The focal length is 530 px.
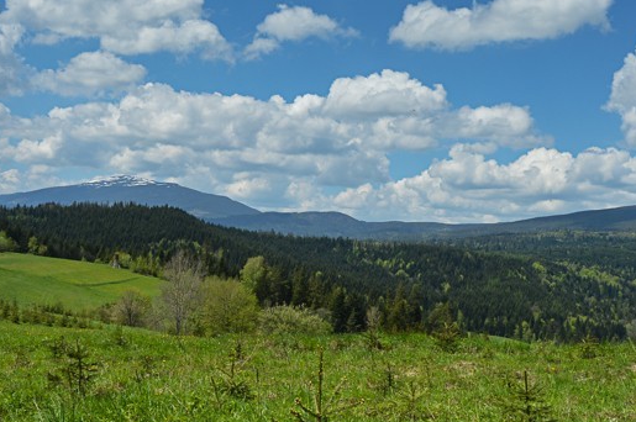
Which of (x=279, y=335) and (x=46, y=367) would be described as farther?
(x=279, y=335)

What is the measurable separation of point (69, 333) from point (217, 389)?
20.7m

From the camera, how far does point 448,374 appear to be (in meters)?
13.6

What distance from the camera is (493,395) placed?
10.3 meters

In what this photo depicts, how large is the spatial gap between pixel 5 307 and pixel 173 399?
54835mm

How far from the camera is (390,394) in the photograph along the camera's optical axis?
10317mm

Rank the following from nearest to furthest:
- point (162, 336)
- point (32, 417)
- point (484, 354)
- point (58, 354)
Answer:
point (32, 417) < point (58, 354) < point (484, 354) < point (162, 336)

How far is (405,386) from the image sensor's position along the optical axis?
10.9 m

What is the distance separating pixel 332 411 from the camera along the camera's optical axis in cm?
498

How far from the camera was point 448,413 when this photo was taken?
8633 millimetres

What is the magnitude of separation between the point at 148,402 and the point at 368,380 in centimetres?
552

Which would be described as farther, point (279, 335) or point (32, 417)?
point (279, 335)

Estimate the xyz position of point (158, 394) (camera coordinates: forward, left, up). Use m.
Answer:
(9.23, 2.79, -3.23)

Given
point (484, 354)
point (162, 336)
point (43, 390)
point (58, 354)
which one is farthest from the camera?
point (162, 336)

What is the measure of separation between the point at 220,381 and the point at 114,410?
201 cm

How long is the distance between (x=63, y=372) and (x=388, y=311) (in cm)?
7144

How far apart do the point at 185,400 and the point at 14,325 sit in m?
37.5

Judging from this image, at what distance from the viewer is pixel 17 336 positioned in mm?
24347

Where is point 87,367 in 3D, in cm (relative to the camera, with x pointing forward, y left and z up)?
(965, 421, -287)

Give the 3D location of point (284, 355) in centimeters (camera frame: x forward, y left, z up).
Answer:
(1672, 105, -464)

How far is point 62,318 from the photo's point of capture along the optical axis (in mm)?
54941

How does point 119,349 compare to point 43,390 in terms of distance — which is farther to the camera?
point 119,349

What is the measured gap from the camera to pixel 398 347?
19632 mm
